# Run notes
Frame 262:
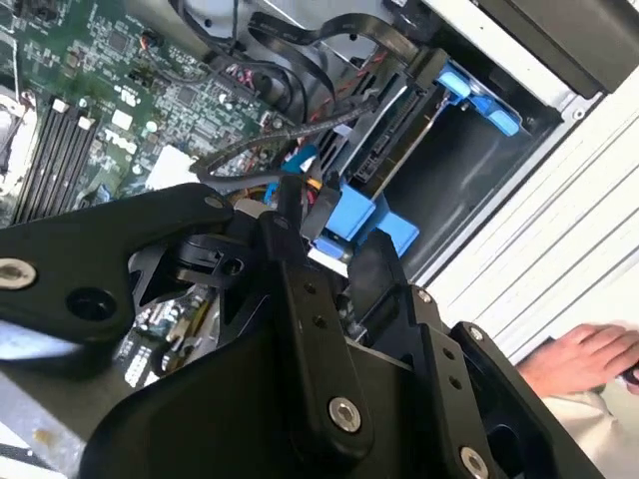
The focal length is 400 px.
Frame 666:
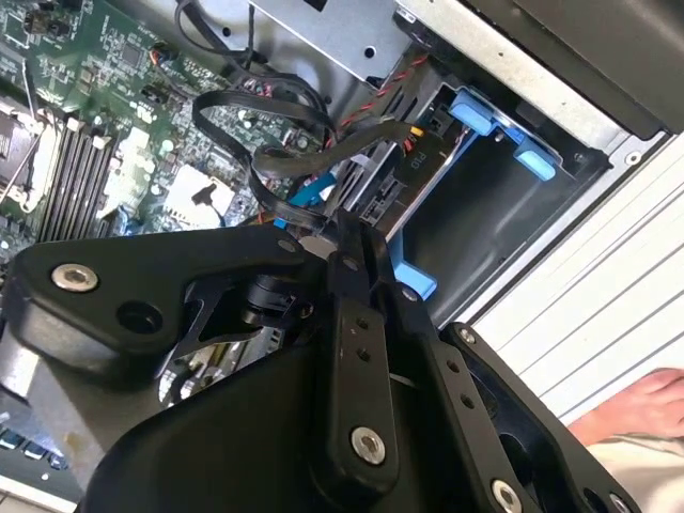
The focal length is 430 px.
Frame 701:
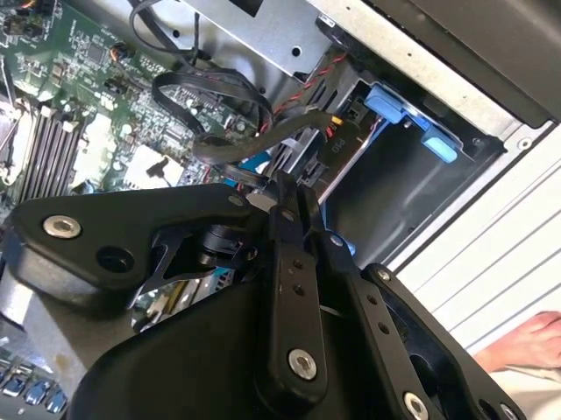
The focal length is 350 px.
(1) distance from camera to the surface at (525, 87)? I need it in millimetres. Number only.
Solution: 129
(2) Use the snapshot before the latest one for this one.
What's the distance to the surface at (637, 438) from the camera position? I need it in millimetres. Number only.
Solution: 683
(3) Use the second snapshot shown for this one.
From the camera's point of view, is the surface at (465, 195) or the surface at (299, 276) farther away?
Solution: surface at (465, 195)
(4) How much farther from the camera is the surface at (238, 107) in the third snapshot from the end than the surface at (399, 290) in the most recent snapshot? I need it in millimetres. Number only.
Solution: 208
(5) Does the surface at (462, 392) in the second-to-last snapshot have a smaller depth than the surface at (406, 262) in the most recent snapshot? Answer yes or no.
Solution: yes
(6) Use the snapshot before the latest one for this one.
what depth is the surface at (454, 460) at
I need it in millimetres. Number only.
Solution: 72
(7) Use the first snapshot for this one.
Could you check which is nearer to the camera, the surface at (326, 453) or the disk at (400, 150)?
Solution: surface at (326, 453)
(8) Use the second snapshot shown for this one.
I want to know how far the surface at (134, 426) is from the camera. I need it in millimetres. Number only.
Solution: 61
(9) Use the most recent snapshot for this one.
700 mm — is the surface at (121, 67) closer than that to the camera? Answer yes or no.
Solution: yes
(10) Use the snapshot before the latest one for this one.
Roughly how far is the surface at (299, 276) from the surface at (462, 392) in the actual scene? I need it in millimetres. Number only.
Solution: 49
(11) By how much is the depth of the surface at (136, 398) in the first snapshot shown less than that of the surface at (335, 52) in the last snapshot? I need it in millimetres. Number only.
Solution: 135
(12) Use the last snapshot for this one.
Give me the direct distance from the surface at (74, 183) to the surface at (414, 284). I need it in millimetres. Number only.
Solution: 373
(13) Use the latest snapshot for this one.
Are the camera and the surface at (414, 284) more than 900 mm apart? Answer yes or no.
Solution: no
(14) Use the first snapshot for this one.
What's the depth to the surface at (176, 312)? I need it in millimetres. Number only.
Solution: 404
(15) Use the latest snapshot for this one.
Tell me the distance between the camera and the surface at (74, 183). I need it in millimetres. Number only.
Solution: 344
